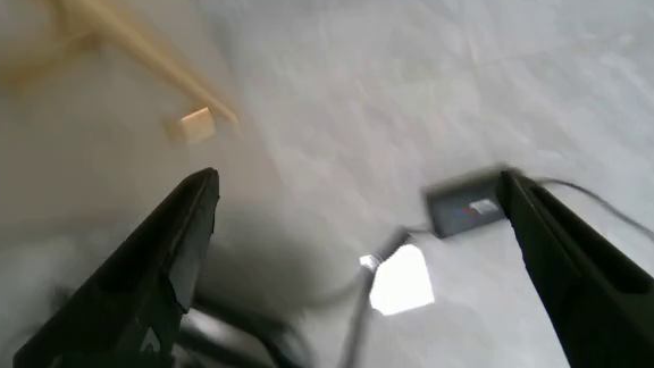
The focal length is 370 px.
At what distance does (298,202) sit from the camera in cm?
82.0

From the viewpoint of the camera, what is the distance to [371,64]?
32.43 inches

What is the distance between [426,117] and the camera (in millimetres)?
820

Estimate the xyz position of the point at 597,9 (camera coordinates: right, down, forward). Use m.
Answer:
(0.603, -0.388, 0.824)

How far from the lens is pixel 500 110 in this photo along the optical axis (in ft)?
2.685

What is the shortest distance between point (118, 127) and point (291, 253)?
0.464 m

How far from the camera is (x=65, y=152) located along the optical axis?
815 millimetres

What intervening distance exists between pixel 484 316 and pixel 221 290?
582 millimetres

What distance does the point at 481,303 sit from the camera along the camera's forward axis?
2.674ft

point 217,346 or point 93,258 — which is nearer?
point 217,346

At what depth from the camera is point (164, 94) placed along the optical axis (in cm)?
82.0

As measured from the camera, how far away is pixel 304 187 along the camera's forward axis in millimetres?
821

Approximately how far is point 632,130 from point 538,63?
0.256 m

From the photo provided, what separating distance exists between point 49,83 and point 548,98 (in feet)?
3.571

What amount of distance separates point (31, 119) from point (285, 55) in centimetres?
56.4

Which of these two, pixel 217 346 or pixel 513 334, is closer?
pixel 217 346

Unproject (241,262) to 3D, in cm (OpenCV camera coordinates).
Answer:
(-18.7, 17.4, 81.9)

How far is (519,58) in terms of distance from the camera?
82.2cm

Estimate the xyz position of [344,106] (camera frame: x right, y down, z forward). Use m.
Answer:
(0.039, -0.170, 0.824)

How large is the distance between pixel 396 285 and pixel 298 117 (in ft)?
1.407
